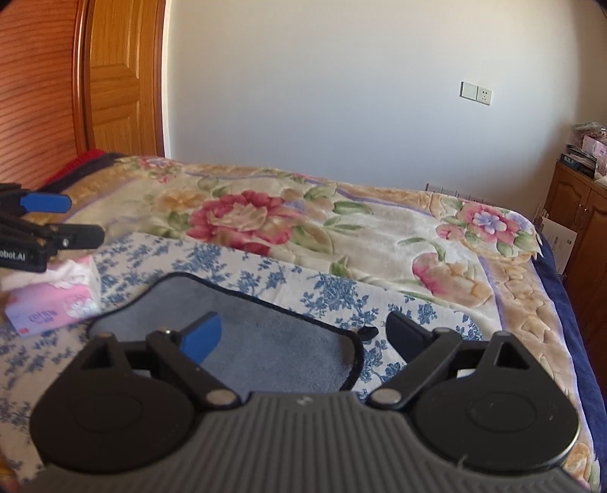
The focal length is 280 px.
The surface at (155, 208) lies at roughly 640 millimeters from the camera.
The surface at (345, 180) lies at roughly 1521 millimeters from the camera.
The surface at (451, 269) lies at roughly 475 millimeters from the camera.
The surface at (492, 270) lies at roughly 489 millimeters from the camera.
